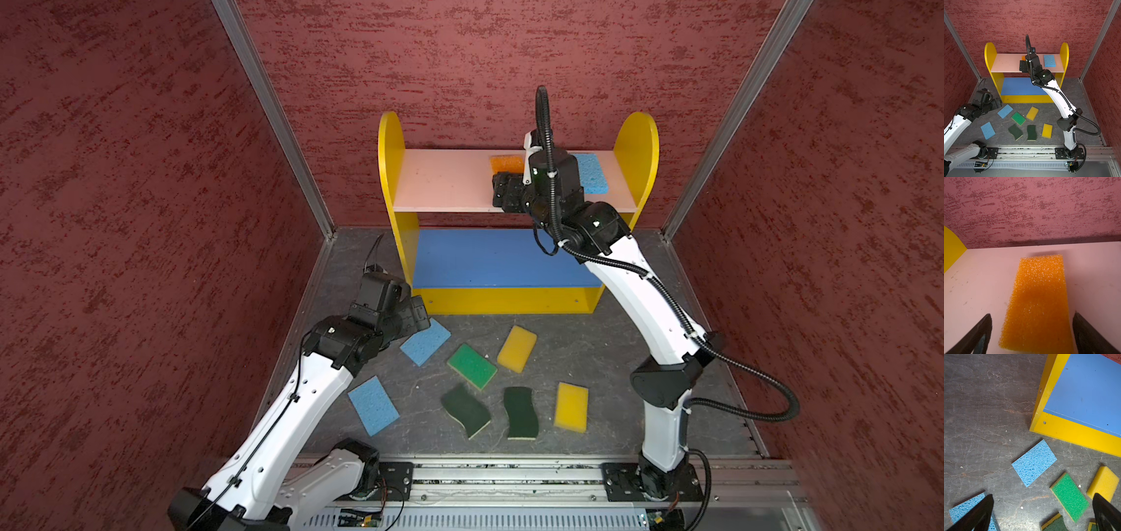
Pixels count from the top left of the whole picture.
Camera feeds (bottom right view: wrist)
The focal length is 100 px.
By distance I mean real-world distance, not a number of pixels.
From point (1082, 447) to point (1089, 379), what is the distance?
20.4cm

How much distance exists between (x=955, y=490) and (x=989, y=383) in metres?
0.303

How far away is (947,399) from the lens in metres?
0.313

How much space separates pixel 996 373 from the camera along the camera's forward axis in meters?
0.353

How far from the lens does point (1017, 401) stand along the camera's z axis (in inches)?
13.58

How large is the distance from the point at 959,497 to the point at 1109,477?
441mm

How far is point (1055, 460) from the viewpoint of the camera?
31.2 cm

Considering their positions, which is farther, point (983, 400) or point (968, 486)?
point (983, 400)

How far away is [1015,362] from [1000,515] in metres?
0.463

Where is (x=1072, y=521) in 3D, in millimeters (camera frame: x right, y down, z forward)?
(123, 224, 296)

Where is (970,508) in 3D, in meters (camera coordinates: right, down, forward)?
(-0.145, 0.146, 0.256)

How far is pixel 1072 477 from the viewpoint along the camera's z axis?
0.323 metres

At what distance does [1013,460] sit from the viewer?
0.308m

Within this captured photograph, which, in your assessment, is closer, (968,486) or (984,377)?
(968,486)

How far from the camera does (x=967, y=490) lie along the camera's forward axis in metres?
0.276

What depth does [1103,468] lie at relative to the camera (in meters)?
0.320

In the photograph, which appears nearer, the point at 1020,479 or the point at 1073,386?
the point at 1073,386
